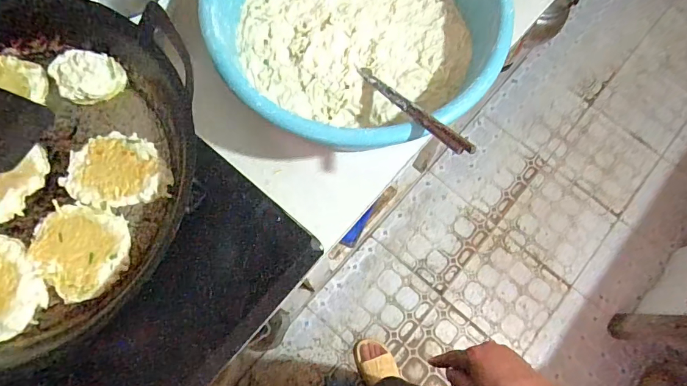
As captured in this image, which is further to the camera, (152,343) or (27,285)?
(152,343)

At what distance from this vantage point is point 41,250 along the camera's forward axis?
403mm

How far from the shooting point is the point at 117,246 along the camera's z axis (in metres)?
0.41

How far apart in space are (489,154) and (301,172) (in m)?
1.01

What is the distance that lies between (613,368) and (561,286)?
0.26 metres

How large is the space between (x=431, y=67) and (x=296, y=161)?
214mm

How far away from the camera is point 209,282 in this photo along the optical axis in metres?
0.48

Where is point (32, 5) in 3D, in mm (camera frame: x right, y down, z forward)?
(-316, -190, 447)

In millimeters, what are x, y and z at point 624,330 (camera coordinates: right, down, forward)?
(824, 404, 1202)

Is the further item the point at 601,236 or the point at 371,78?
the point at 601,236

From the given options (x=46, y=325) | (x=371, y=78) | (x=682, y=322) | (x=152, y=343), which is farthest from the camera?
(x=682, y=322)

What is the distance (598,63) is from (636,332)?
914mm

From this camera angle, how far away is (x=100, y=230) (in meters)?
0.41

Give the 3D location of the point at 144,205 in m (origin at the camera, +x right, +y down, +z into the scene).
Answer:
(-0.194, 0.013, 0.421)

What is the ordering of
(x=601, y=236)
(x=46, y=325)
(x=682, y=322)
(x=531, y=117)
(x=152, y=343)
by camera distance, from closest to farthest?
(x=46, y=325)
(x=152, y=343)
(x=682, y=322)
(x=601, y=236)
(x=531, y=117)

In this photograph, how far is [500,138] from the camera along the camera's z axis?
4.696ft

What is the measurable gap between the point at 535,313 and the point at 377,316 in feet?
1.56

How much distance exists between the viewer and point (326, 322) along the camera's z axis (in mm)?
1250

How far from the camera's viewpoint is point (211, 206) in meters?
0.50

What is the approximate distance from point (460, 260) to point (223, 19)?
3.390 ft

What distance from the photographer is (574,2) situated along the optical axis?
130.3cm

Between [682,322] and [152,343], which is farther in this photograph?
[682,322]

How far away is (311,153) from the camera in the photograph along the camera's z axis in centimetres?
56.9
